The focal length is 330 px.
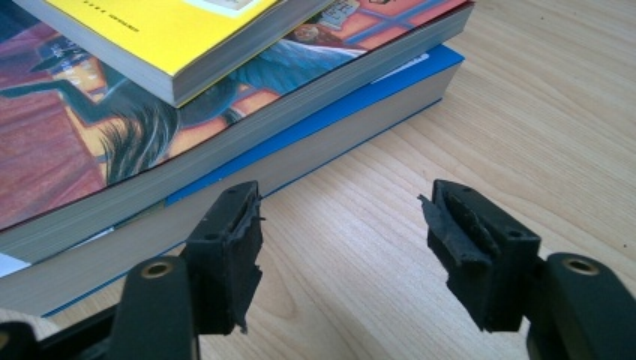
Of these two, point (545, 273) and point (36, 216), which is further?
point (36, 216)

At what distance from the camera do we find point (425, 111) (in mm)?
209

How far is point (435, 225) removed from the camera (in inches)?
3.49

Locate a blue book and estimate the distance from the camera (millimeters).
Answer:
[353,96], 163 millimeters

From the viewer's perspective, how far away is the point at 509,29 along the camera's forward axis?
0.875ft

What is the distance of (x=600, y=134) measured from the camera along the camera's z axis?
0.20 metres

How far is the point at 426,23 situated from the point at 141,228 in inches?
6.50

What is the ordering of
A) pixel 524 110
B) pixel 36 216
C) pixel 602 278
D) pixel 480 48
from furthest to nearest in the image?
pixel 480 48
pixel 524 110
pixel 36 216
pixel 602 278

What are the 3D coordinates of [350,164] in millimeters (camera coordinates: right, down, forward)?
(19, -9, 182)

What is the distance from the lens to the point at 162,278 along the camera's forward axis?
0.209 ft

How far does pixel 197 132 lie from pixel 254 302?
2.92 inches

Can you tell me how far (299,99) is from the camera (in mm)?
141

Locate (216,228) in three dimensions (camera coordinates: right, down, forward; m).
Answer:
(-0.023, 0.011, 0.074)

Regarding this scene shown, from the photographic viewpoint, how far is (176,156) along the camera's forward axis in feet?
0.39

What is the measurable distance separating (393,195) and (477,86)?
11.5cm

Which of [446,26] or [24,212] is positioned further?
[446,26]

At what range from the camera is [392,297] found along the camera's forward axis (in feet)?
0.47

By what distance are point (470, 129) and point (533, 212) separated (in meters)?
0.06
